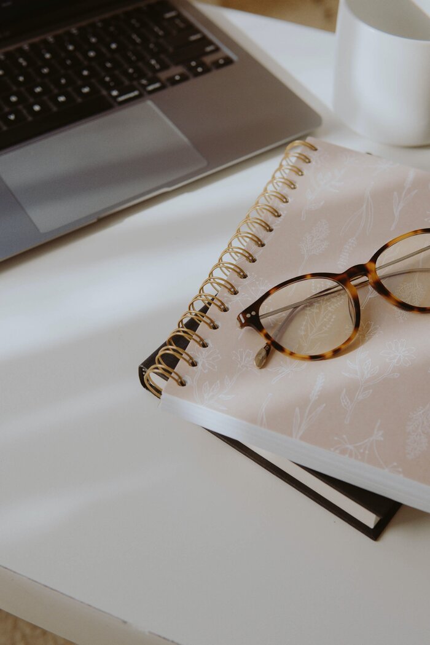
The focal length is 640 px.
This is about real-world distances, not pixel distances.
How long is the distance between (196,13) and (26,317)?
431mm

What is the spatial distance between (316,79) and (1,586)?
59cm

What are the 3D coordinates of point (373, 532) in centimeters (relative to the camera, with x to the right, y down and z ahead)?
(10, 14, 41)

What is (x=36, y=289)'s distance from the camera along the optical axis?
0.55m

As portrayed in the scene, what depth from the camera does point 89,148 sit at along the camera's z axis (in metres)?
0.61

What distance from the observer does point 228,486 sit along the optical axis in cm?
44

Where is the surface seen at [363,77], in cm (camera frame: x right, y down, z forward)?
(14, -23, 59)

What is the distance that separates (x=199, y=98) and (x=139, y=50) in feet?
0.30

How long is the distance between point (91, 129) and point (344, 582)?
18.1 inches

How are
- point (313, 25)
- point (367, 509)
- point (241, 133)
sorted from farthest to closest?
point (313, 25) > point (241, 133) > point (367, 509)

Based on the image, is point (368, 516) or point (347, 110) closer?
point (368, 516)

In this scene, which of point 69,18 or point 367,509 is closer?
point 367,509

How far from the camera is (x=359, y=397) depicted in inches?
16.0

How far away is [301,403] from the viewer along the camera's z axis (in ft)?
1.33

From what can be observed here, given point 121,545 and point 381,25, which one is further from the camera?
point 381,25

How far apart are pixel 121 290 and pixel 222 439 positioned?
0.17 m

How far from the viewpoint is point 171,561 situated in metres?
0.42

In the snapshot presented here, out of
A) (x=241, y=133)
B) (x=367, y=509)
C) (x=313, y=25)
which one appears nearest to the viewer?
(x=367, y=509)

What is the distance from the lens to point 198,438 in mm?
465

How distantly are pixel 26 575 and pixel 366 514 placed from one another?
22 centimetres

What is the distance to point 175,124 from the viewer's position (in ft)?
2.07

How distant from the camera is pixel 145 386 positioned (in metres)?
0.46

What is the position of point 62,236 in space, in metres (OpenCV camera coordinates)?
(-0.14, -0.08, 0.58)
